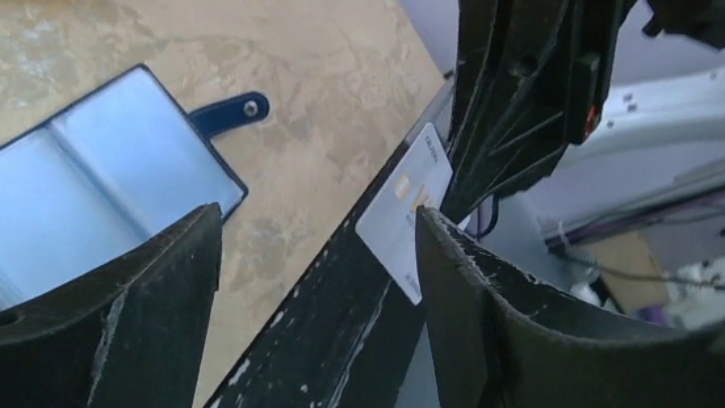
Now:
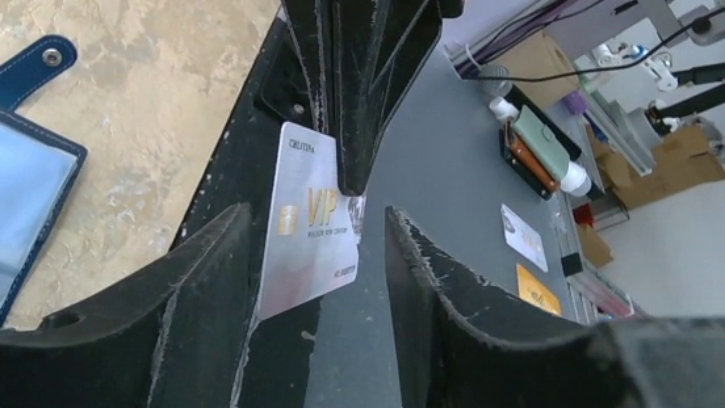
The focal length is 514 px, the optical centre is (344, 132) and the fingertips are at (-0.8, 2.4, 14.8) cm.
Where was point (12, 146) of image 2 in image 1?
[204, 166]
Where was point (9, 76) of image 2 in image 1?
[216, 113]
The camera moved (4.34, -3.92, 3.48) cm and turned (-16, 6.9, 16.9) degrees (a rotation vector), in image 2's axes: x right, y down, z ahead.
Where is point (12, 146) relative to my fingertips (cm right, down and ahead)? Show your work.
Match in image 1: (204, 166)
Lens distortion: small
Without the rotation = (204, 166) rotated by (16, -6.9, -16.9) degrees = (129, 73)
Disparity in x = 129 - 12 = 117 px
Pixels from centre = 129 - 344 = -215 px
Depth = (focal length · move right - pixels from centre · move ahead) / disparity = (514 · 4.34 - (-215) · 3.48) / 117 = (2230.76 - (-748.2)) / 117 = 2978.96 / 117 = 25.5 cm
Right of the camera ≈ -16.7 cm
Down from the camera ≈ 0.7 cm
Offset = (right, down, depth) - fingertips = (-16.7, 0.7, 25.5) - (-0.8, 2.4, 14.8) = (-15.9, -1.7, 10.7) cm
If I closed now, would that point be between the fingertips? no
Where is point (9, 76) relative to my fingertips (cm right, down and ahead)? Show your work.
Match in image 1: (216, 113)
Lens distortion: small
Without the rotation = (216, 113) rotated by (16, -6.9, -16.9) degrees = (119, 14)
Disparity in x = 119 - 9 = 110 px
Pixels from centre = 119 - 344 = -225 px
Depth = (focal length · move right - pixels from centre · move ahead) / disparity = (514 · 4.34 - (-225) · 3.48) / 110 = (2230.76 - (-783)) / 110 = 3013.76 / 110 = 27.4 cm
Right of the camera ≈ -18.1 cm
Down from the camera ≈ -3.0 cm
Offset = (right, down, depth) - fingertips = (-18.1, -3.0, 27.4) - (-0.8, 2.4, 14.8) = (-17.3, -5.4, 12.6) cm
If I closed now, would that point be between the fingertips? no
